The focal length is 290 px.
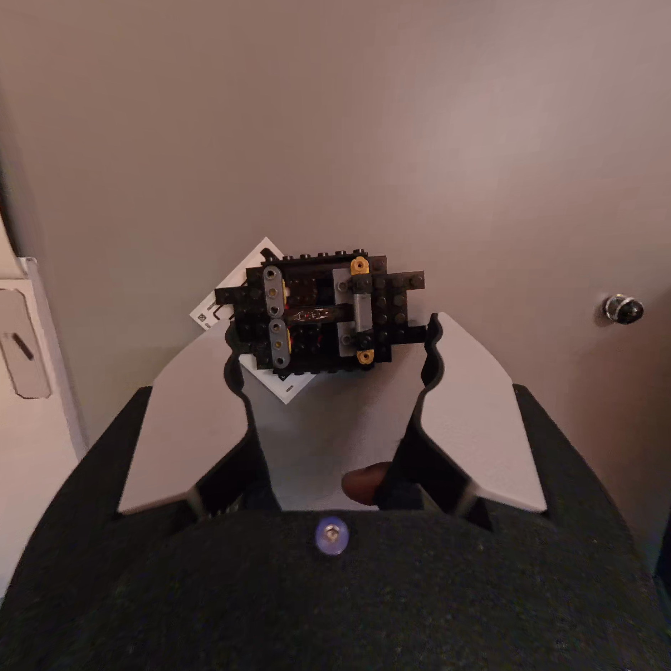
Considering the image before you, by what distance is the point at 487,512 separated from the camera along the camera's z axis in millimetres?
57

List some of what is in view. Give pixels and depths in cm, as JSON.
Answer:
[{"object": "white carton", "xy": [19, 365], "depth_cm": 14.4}, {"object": "grey bench", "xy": [402, 142], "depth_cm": 12.9}]

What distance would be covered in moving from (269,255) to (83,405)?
126mm

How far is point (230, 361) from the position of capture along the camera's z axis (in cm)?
9.6

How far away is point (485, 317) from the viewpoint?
15.2 centimetres

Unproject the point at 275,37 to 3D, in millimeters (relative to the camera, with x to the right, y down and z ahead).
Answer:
(-24, -120, 117)

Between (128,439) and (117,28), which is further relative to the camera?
(117,28)

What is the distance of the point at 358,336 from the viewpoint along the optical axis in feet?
0.41

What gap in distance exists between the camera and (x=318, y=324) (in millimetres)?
137

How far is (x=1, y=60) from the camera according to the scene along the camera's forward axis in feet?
0.37

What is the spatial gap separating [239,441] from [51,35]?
17.2 centimetres

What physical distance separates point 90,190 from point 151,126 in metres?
0.04

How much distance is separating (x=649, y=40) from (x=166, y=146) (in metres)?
0.21

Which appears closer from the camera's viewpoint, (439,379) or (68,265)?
(439,379)

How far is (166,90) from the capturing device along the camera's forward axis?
0.392 ft

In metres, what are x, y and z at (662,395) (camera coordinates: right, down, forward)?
(0.194, 0.035, 0.169)

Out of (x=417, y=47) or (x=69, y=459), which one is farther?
(x=69, y=459)

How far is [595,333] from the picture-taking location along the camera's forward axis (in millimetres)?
157
